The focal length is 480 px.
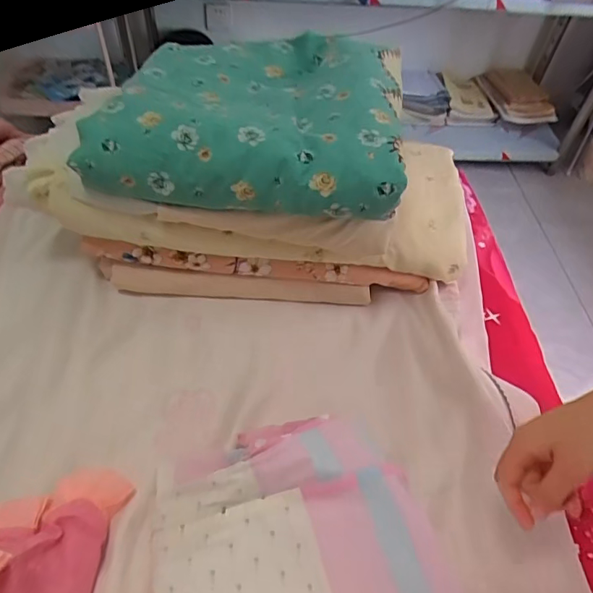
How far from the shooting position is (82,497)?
1.666ft

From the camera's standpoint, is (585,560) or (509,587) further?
(585,560)

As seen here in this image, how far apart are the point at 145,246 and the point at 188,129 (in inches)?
7.20

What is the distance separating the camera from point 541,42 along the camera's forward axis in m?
1.937

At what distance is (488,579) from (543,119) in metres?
2.005

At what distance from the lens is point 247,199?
1.790 ft

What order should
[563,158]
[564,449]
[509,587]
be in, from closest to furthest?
[564,449] → [509,587] → [563,158]

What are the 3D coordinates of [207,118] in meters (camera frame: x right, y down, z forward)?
(-0.102, -0.204, 0.550)

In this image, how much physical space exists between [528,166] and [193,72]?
5.567 feet

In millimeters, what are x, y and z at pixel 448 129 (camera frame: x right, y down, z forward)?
(570, -627, 1811)

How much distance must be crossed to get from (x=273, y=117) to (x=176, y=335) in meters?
0.311

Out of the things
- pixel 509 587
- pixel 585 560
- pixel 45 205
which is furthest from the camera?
pixel 45 205

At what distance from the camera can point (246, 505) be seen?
1.564 ft

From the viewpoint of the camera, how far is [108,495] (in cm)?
52.1

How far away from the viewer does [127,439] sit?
583 millimetres

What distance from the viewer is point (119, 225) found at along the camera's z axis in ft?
2.034

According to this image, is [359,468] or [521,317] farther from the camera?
[521,317]

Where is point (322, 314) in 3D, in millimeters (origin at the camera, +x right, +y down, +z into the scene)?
(36, 26, 682)

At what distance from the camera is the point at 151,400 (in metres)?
0.606

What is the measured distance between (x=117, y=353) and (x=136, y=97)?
0.321 metres

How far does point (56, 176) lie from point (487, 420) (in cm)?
59.9

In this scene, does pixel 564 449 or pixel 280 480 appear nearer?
pixel 564 449

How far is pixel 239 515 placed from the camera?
0.471 meters
